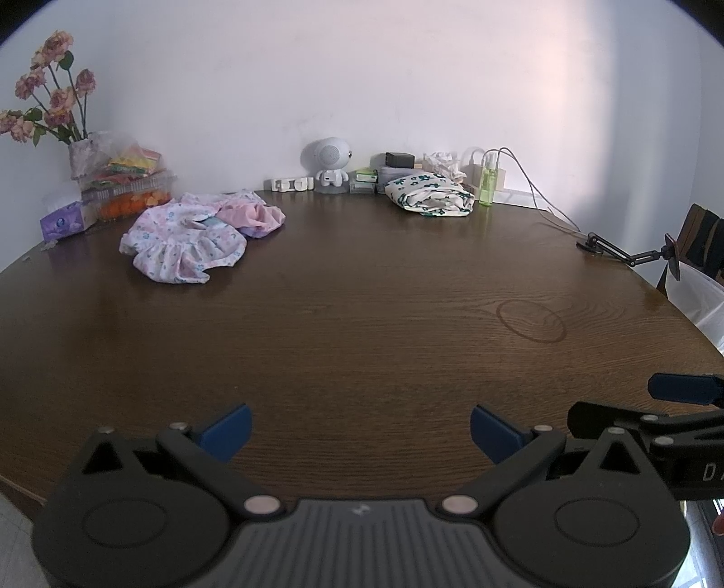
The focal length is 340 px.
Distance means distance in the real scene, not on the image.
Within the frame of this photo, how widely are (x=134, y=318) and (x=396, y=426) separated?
25.7 cm

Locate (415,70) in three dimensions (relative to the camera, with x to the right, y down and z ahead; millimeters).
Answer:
(125, -590, 606)

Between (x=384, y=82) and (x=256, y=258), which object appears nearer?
(x=256, y=258)

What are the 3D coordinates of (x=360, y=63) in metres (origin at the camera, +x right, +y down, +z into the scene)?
(-0.002, -0.615, 0.615)

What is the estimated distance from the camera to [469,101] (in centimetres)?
62.6

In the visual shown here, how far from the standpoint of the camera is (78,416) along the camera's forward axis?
16.6cm

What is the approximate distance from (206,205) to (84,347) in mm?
343

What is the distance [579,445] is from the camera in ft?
0.260

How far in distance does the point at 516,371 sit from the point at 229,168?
88.1cm

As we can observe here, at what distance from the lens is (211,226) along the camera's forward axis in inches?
16.41

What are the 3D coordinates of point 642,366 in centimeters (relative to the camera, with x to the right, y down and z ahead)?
(25.8, 3.8, 22.6)

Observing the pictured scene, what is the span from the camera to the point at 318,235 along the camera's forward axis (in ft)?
1.442

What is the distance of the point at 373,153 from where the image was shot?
2.421ft

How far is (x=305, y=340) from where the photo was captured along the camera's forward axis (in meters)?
0.249

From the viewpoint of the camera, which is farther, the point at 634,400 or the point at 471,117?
the point at 471,117

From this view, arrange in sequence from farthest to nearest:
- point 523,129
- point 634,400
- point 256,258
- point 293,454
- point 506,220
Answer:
point 523,129
point 506,220
point 256,258
point 634,400
point 293,454

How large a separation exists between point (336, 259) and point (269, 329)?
0.144 meters

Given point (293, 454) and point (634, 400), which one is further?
point (634, 400)

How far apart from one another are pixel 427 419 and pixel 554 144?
2.601 feet

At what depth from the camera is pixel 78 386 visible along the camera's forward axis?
189mm

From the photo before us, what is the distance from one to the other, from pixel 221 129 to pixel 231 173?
134 mm

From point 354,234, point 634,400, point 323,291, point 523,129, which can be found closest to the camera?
point 634,400

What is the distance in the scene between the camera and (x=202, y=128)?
0.743m
